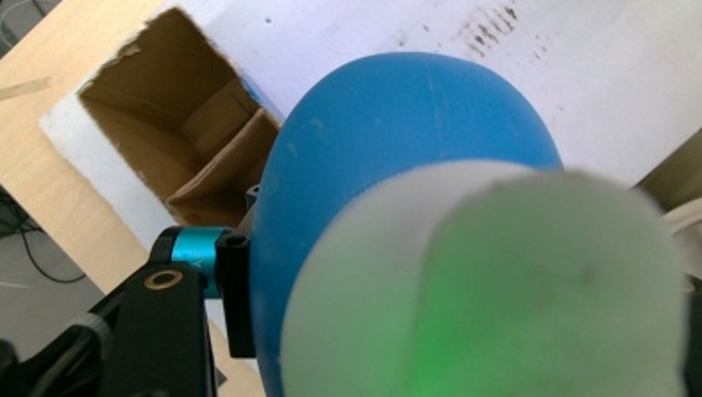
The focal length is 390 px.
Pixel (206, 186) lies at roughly 12.2 inches from the camera.
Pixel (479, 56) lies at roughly 16.7 inches from the camera.
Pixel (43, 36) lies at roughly 17.7 inches from the camera.
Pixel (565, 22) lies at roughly 16.6 inches from the camera.
